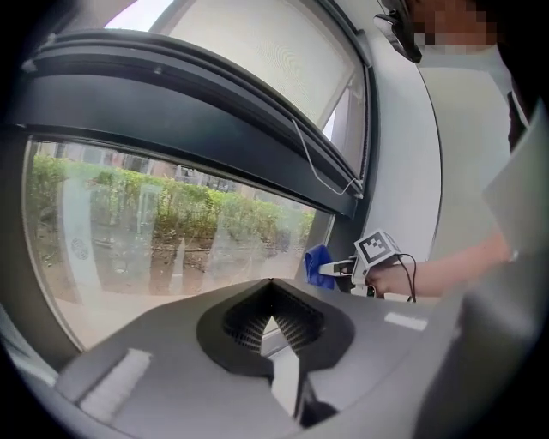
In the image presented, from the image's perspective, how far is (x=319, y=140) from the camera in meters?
0.212

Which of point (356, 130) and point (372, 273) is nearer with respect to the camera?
point (372, 273)

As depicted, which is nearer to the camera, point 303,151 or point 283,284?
point 283,284

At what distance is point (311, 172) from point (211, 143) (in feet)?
0.588

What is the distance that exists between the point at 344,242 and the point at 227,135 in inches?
19.42

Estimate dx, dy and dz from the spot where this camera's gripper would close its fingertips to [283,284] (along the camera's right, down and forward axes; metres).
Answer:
(0.000, 0.000, -0.013)

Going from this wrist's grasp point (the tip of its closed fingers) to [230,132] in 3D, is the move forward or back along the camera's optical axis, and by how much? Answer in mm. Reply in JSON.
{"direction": "forward", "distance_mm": 27}

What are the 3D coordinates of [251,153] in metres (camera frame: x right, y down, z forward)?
(-0.029, -0.085, 0.161)

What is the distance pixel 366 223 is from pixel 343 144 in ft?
1.126

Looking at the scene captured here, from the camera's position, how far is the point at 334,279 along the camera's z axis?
0.292 metres

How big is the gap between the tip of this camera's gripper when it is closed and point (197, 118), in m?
0.187

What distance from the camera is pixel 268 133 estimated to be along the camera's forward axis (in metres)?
0.162

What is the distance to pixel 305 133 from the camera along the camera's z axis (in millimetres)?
188

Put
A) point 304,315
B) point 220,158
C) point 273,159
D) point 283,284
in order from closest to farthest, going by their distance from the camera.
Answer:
point 304,315 → point 283,284 → point 220,158 → point 273,159

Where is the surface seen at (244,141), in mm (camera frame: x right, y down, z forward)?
(-36, -98, 150)

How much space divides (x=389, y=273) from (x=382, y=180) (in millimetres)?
366

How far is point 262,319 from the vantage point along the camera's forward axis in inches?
3.65

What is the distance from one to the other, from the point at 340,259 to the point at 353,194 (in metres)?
0.250

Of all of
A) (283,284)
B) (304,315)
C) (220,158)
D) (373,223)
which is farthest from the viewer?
(373,223)

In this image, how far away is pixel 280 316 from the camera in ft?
0.306

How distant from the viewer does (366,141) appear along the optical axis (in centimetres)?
37.9

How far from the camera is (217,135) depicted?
13.0 cm

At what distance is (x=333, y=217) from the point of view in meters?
0.492

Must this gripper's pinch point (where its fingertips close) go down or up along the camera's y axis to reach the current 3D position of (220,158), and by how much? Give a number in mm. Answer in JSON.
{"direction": "up", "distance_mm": 125}

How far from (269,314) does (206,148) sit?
18.3 centimetres

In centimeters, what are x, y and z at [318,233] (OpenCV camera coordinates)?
(19.8, 7.0, 54.8)
